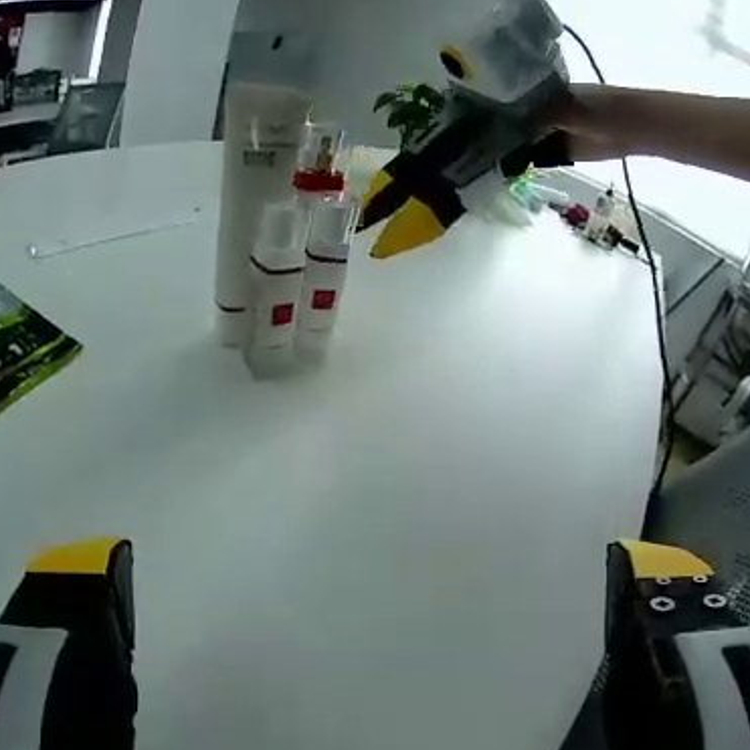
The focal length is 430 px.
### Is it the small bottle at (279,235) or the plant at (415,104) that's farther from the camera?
The farther one is the plant.

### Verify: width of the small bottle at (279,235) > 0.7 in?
yes

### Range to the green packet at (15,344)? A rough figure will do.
Roughly 9 in from the viewpoint.

